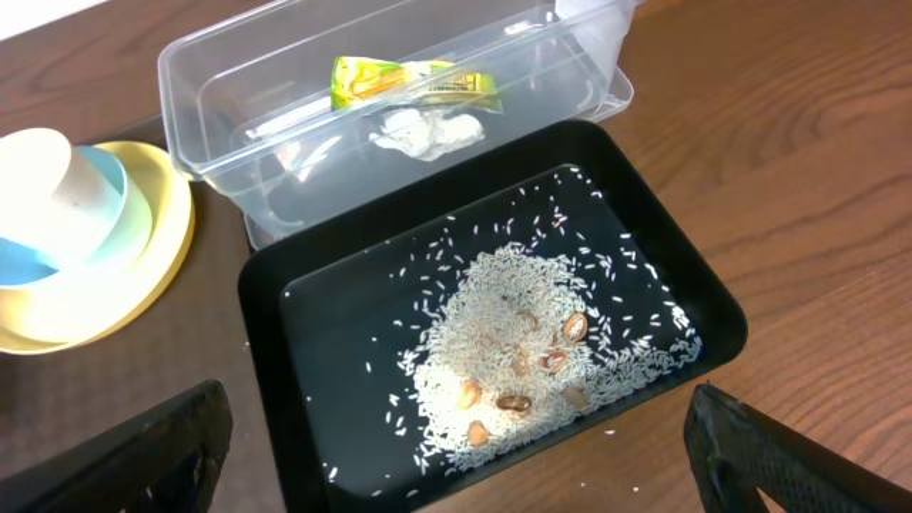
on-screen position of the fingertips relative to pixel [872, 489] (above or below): Above.
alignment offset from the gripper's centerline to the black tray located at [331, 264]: Left 8.9 cm; down 7.5 cm.
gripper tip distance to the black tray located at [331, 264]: 25.9 cm.
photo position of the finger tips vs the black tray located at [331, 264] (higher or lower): Lower.
